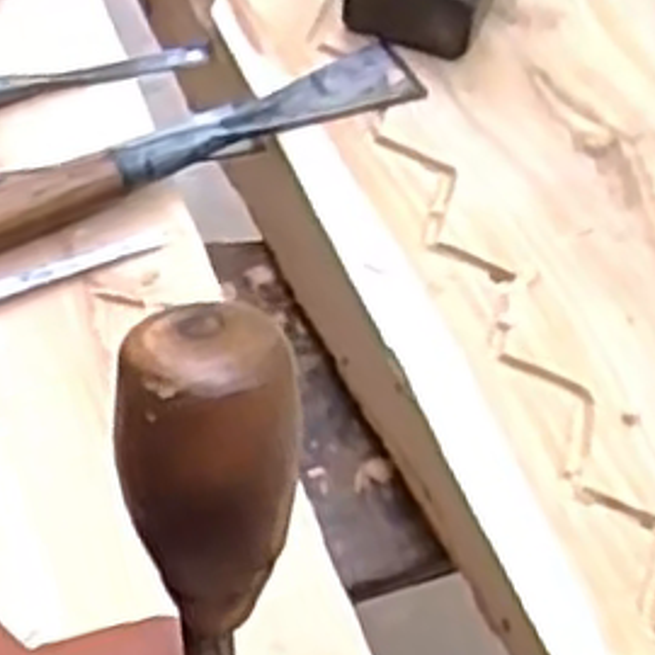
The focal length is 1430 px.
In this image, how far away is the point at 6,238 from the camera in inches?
16.79

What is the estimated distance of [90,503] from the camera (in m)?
0.412

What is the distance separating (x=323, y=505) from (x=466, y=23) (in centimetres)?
16.5

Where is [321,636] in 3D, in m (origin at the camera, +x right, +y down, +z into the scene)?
(-0.002, 0.079, 0.372)

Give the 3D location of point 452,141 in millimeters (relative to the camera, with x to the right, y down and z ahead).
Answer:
(40, -60, 466)

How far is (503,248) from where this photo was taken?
0.442m

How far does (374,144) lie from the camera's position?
0.465 m

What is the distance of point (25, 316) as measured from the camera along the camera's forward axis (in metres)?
0.426

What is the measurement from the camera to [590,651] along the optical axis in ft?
1.216

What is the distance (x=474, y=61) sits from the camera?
485 millimetres

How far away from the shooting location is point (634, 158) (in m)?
0.466

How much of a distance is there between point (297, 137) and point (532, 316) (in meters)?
0.098

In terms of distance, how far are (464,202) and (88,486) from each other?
0.146 meters

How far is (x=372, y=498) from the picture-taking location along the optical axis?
1.539 feet

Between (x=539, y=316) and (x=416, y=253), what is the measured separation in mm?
42

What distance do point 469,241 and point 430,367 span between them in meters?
0.049

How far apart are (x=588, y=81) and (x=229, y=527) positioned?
0.312 meters

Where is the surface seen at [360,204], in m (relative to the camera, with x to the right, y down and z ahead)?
(0.010, -0.039, 0.451)
